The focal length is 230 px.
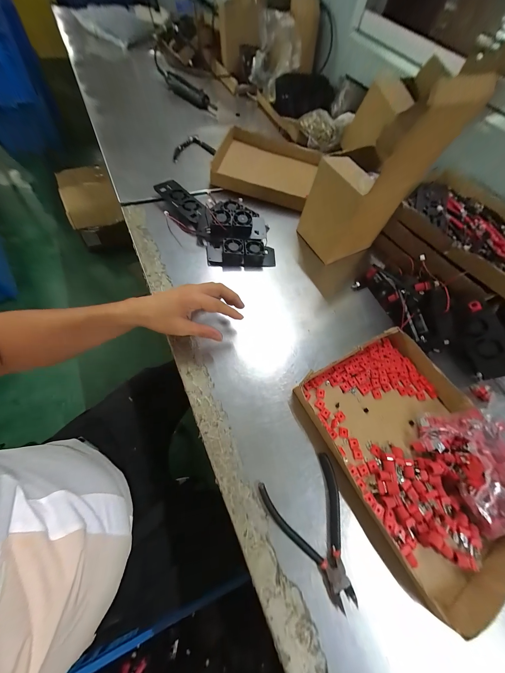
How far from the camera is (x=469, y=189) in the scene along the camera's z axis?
53.5 cm

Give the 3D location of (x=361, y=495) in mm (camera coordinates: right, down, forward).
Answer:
(139, 202, 291)

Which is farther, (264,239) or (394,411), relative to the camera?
(264,239)

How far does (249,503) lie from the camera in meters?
0.287

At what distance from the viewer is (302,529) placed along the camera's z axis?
28.8cm

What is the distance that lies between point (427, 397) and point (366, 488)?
19.2 centimetres

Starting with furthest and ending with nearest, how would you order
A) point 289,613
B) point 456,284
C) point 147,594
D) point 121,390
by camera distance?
1. point 121,390
2. point 456,284
3. point 147,594
4. point 289,613

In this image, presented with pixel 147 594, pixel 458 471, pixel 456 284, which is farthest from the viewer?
pixel 456 284

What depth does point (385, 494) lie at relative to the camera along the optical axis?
0.298 metres

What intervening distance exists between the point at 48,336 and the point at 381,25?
1.225m

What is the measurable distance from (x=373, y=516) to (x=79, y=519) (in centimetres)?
36.8

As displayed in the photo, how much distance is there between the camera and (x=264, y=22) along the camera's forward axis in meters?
0.673

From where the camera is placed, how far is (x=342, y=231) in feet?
1.487

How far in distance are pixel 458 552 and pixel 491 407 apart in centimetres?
20.8

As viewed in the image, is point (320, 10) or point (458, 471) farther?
point (320, 10)

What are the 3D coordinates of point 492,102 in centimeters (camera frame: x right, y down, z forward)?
(49.1, -47.9, 46.7)

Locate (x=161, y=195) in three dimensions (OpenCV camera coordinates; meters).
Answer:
(-0.202, -0.312, 0.507)

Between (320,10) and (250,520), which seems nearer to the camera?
(250,520)

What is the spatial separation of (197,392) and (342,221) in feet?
1.336

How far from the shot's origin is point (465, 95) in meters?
0.267

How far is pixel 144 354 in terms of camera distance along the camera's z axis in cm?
106.9

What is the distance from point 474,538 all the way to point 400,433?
0.133 m

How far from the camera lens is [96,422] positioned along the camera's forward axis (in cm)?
49.4
